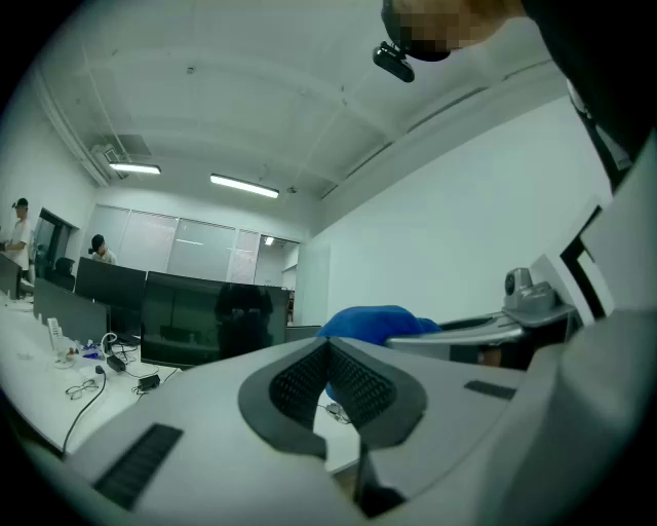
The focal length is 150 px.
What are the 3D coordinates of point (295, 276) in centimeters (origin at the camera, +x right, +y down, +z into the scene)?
(-78.9, 36.0, 362.8)

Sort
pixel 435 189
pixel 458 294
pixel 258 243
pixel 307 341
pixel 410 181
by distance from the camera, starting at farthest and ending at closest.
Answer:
pixel 258 243 → pixel 410 181 → pixel 435 189 → pixel 458 294 → pixel 307 341

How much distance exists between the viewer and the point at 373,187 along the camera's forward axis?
2.284m

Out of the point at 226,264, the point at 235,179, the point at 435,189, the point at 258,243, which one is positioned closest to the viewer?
the point at 435,189

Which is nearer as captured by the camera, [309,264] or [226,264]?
[226,264]

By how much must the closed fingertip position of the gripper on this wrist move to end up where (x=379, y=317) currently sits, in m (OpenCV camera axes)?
(0.035, -0.006, 0.012)

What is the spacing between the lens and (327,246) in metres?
2.900

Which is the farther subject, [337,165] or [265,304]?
[337,165]

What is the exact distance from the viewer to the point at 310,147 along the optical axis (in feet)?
7.639

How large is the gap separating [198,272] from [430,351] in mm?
3343

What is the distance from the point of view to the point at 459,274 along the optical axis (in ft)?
3.205

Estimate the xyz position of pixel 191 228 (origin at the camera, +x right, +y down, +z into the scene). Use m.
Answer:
(-2.617, -0.637, 2.365)

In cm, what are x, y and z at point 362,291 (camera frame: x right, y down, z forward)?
(42.9, 36.6, 187.1)

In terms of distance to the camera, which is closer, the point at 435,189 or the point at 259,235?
the point at 435,189

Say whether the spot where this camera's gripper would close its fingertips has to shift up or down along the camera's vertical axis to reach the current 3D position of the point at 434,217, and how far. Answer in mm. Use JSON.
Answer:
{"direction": "up", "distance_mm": 460}

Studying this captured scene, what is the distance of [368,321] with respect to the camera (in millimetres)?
125

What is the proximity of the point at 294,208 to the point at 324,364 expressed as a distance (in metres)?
3.743

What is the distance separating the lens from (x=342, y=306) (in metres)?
2.168

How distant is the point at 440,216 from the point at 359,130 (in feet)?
6.398

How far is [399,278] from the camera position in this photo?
1446 millimetres

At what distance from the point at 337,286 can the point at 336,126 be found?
99.47 inches

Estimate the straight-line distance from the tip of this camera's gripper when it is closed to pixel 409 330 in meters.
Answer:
0.057

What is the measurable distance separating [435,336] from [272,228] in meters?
3.450

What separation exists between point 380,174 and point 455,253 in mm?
1773

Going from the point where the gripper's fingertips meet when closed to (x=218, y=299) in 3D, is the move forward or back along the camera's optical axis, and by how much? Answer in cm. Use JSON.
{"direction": "forward", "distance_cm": 43.7}

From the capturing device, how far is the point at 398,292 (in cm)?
142.8

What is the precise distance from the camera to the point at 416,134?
1595 millimetres
